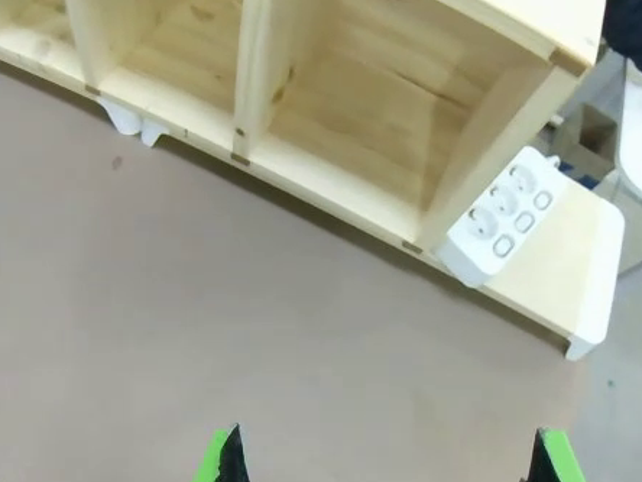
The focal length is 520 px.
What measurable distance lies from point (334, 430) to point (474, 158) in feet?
0.922

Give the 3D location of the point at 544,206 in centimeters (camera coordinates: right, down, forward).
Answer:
(23.6, -4.1, 52.1)

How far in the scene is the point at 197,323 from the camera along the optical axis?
49.6cm

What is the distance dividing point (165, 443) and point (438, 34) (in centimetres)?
47.8

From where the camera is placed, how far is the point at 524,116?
31.3 centimetres

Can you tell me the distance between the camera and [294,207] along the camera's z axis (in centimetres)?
56.8

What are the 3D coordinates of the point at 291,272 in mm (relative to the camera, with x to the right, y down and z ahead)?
(-31, 32, 536)

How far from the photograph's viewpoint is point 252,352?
49.4cm

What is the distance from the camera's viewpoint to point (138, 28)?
52.0cm

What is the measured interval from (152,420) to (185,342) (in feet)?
0.269

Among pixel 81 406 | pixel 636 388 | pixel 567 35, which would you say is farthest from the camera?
pixel 636 388

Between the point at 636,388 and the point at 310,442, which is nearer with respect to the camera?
the point at 310,442

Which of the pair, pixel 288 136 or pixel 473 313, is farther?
pixel 473 313

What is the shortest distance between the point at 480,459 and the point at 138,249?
1.358 ft

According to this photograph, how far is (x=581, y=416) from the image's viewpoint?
144.7 centimetres

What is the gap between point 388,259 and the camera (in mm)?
562

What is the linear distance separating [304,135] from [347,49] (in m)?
0.126

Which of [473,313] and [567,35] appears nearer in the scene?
[567,35]

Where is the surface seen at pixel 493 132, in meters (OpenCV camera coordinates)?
(0.126, -0.082, 0.367)

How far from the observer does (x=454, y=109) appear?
568mm

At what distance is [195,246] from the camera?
1.739 feet

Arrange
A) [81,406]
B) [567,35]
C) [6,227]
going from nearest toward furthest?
[567,35] < [81,406] < [6,227]

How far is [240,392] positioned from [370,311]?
6.18 inches
